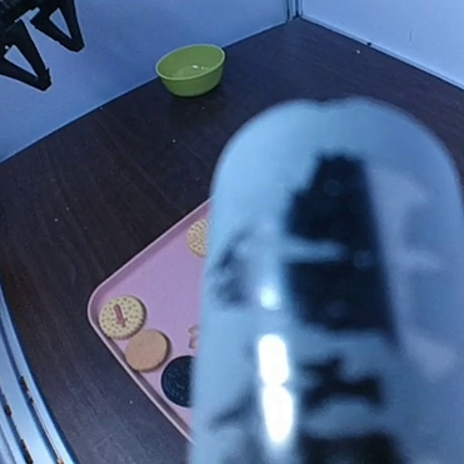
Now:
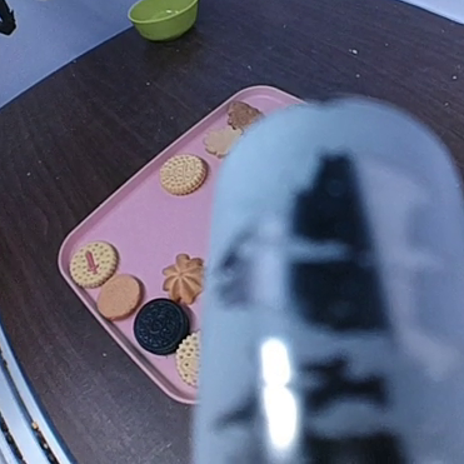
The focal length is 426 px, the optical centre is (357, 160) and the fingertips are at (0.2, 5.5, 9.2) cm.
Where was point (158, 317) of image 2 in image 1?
[184, 372]
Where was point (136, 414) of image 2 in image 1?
[161, 459]
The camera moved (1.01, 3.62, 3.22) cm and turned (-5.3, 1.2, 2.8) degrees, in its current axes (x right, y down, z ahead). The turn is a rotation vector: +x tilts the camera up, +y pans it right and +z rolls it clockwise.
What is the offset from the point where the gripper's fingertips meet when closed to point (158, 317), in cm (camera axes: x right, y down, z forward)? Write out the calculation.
In image 1: (184, 372)
Lens distortion: large, but it mostly cancels out here
Without the rotation = (184, 372) rotated by (5.3, -1.2, -2.8) degrees = (190, 334)
Shift in x = 190 − 158 = 32 px
Pixels from centre = 190 − 357 = -167 px
Depth = (focal length × move right − pixels from centre × move ahead) ÷ shift = (426 × 1.01 − (-167) × 3.22) ÷ 32 = (430.26 − (-537.74)) ÷ 32 = 968 ÷ 32 = 30.2 cm
Right of the camera ≈ -16.1 cm
Down from the camera ≈ 12.6 cm
Offset = (right, down, depth) − fingertips = (-16.1, 12.6, 30.2) − (0.2, 5.5, 9.2) = (-16.3, 7.1, 21.0) cm
Between the fingers? no
